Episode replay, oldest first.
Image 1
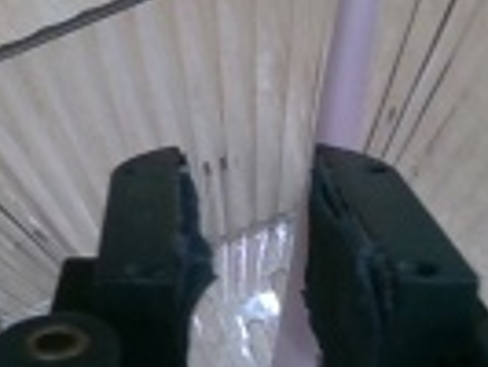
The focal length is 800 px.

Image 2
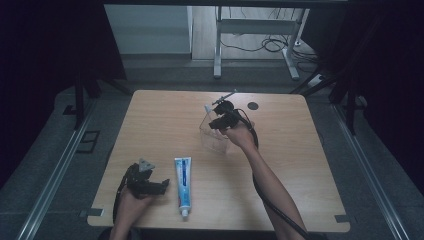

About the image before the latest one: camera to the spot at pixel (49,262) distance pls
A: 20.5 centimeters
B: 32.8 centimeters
A
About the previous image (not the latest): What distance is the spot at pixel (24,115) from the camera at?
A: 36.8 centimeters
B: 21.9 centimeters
B
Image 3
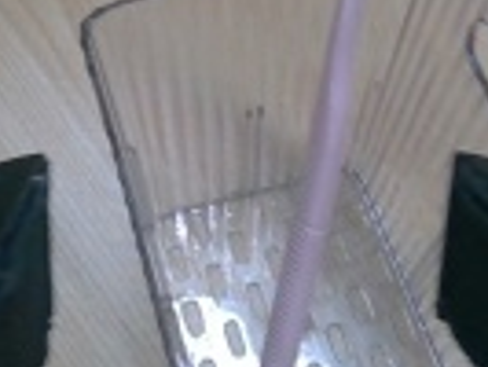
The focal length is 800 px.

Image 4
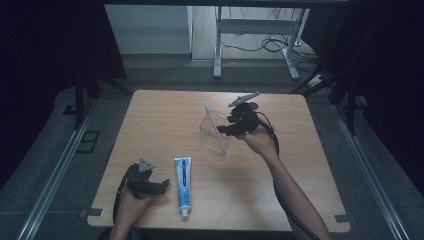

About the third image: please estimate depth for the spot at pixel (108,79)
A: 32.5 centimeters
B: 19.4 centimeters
B
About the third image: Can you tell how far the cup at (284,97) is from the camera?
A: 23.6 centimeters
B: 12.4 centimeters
A
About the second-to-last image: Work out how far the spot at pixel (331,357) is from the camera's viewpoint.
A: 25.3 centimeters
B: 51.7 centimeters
A
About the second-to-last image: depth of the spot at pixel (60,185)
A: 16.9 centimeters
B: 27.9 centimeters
B
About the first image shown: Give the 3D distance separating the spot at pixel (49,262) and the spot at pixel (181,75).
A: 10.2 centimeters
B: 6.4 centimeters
B
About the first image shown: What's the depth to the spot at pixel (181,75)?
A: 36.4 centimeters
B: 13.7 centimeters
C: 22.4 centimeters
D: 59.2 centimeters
C
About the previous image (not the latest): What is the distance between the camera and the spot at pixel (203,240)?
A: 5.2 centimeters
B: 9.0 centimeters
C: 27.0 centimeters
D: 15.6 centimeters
C
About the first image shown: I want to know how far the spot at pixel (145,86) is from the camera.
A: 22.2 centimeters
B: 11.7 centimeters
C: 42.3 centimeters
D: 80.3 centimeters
A
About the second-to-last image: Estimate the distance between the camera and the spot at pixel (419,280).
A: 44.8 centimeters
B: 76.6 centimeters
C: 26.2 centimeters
C
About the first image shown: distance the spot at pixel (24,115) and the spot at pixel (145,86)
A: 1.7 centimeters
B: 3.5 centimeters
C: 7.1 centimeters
B
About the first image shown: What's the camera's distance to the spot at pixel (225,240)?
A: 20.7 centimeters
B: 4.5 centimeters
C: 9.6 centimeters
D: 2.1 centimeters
A
